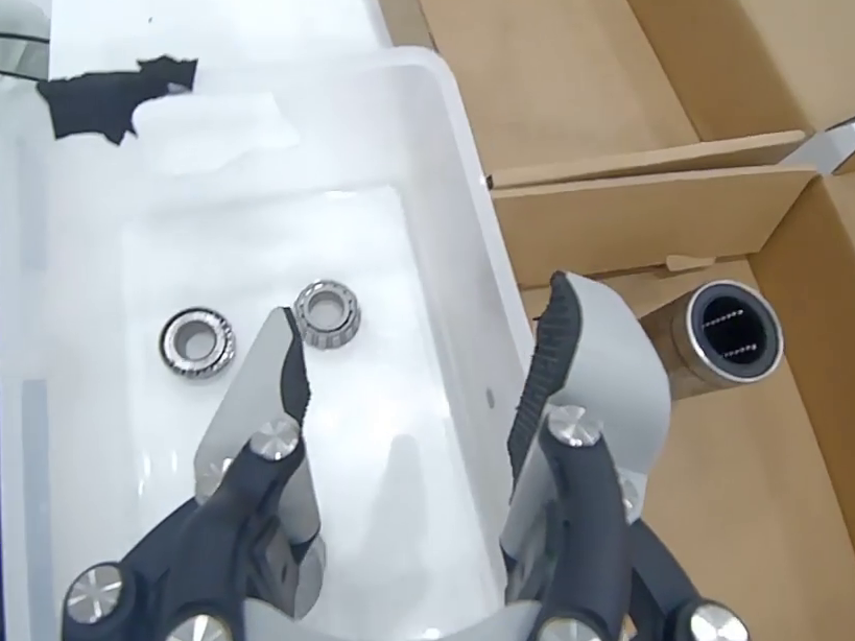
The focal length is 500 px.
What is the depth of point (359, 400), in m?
0.273
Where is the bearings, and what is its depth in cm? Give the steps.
Position in the image: (198, 341)
Endpoints: (160, 343), (234, 343)
Apparent size = 234 − 160 = 74 px
Physical size ≈ 3.7 cm
Distance = focal length × physical size / apparent size = 500 × 3.7 / 74 = 25.0 cm
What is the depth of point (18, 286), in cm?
17.9
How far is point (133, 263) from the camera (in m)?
0.281
